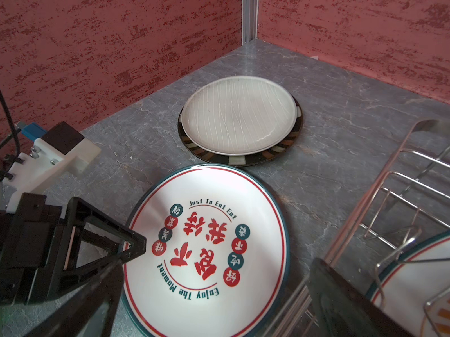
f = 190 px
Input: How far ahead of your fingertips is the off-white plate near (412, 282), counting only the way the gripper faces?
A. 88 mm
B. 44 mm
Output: B
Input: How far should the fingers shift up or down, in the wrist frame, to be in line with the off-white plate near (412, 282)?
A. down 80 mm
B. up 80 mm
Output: A
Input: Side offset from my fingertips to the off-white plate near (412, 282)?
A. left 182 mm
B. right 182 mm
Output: B
